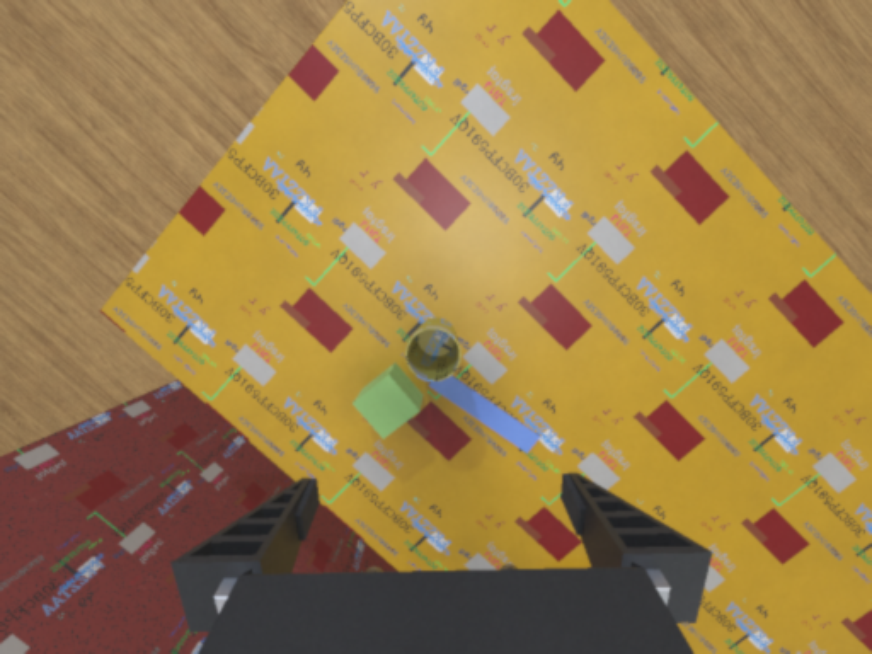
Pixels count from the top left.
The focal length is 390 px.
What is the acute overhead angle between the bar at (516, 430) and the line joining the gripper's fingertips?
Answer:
36°
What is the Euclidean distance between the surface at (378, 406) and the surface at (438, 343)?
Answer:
3 inches
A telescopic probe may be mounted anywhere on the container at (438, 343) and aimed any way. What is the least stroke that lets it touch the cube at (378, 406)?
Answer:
1 inch
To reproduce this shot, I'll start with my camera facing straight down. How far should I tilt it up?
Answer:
10°
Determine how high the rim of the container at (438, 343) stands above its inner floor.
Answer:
3 inches
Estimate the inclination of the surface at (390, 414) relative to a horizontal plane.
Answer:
0°
